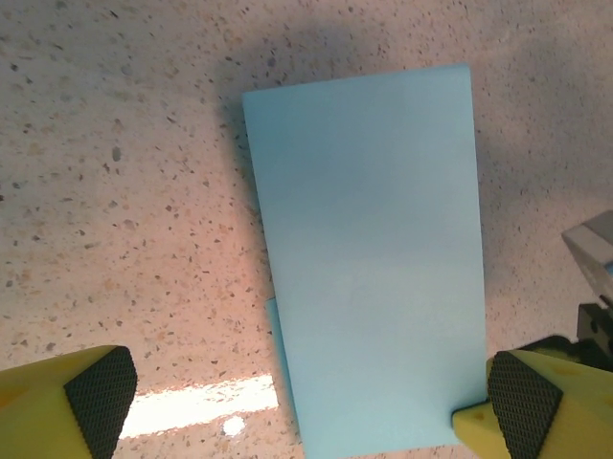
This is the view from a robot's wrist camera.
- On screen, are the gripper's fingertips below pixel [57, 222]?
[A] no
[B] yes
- [B]
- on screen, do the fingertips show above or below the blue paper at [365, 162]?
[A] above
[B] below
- [B]
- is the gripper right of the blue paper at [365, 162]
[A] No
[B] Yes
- [A]
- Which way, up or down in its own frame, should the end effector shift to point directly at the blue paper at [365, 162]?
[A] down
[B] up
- [B]
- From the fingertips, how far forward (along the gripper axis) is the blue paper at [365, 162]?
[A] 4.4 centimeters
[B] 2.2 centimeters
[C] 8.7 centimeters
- [C]
